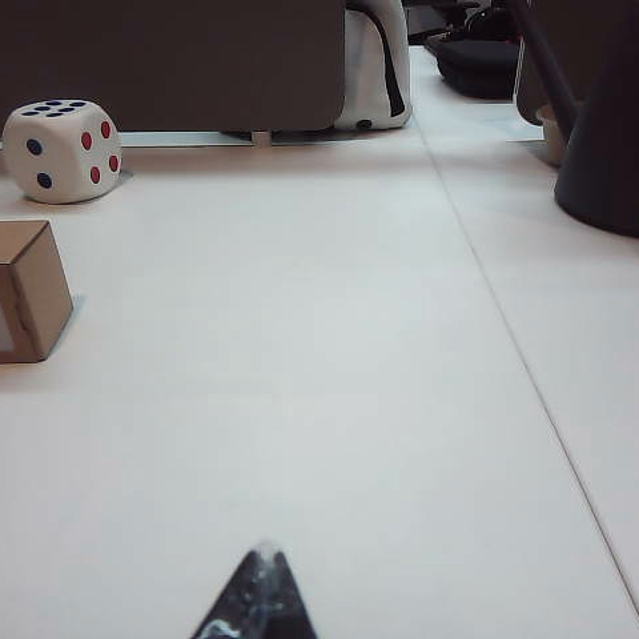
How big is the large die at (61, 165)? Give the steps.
True size ~ 10.0 cm
Endpoints: (61, 100), (61, 204)
Size in pixels = 204 - 100 = 104 px
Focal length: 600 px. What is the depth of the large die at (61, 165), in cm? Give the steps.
Distance = focal length * true size / size in pixels = 600 * 10.0 / 104 = 57.7 cm
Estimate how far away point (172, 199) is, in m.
0.59
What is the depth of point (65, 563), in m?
0.25
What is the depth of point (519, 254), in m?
0.48
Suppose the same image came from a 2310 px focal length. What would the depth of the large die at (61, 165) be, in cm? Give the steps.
Distance = focal length * true size / size in pixels = 2310 * 10.0 / 104 = 222.1 cm
